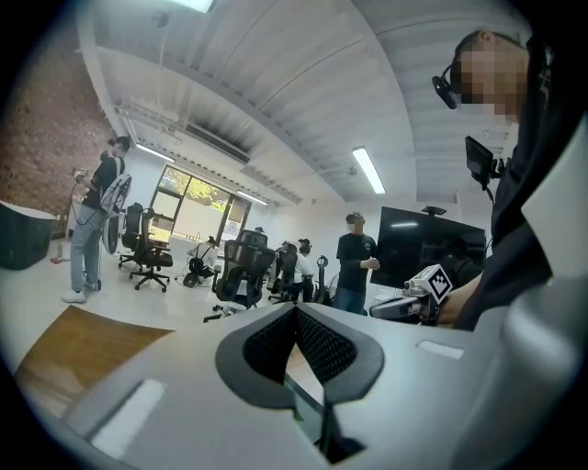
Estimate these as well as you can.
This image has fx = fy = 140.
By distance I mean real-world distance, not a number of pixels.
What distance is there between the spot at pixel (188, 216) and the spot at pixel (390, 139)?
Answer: roughly 5.53 m
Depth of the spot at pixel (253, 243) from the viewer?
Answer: roughly 1.31 m
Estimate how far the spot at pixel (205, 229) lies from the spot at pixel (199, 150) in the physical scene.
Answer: roughly 2.87 m
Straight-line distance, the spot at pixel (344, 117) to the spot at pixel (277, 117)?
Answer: roughly 0.97 m
